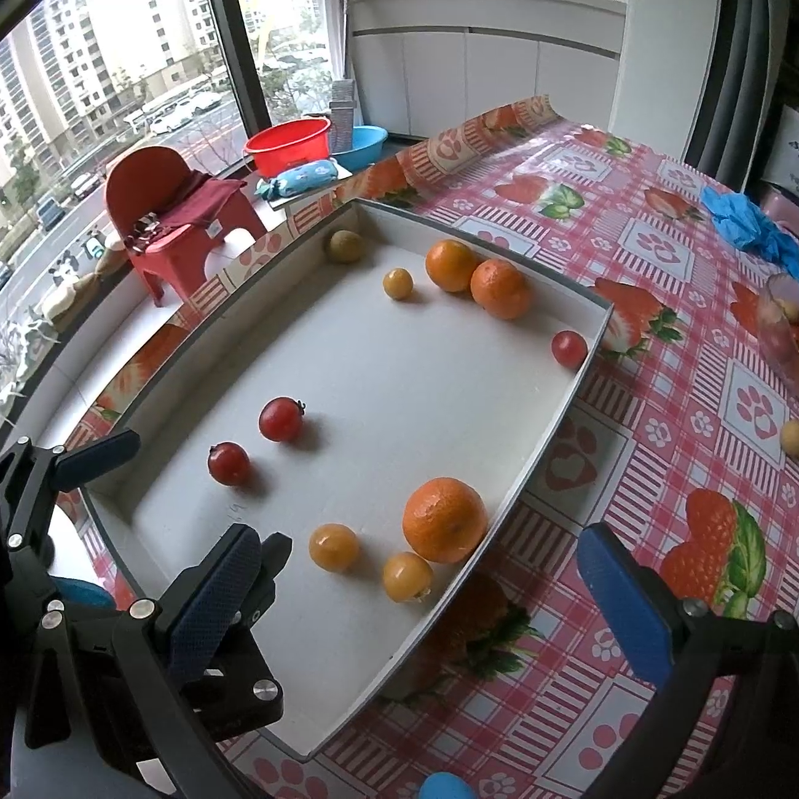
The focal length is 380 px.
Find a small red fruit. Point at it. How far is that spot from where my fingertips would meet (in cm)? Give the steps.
Where the fingertips would meet: at (420, 524), depth: about 12.9 cm
Small red fruit: at (281, 417), depth: about 19.1 cm
Ahead = object depth - fingertip depth = 19.1 - 12.9 = 6.2 cm
Right of the fingertips: about -7.3 cm
Down from the fingertips: about -3.8 cm
Distance = sqrt(ahead^2 + right^2 + down^2) = sqrt(6.2^2 + (-7.3)^2 + (-3.8)^2) = 10.3 cm
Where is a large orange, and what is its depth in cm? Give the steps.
Position in the image: (445, 522)
Edge pixels: (420, 555), (467, 485)
Apparent span = sqrt((467 - 420)^2 + (555 - 485)^2) = 84 px
Real span: about 3.6 cm
Distance = focal length * real span / apparent span = 380 * 3.6 / 84 = 16.3 cm
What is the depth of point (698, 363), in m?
0.22
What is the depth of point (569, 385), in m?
0.21
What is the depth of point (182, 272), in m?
0.84
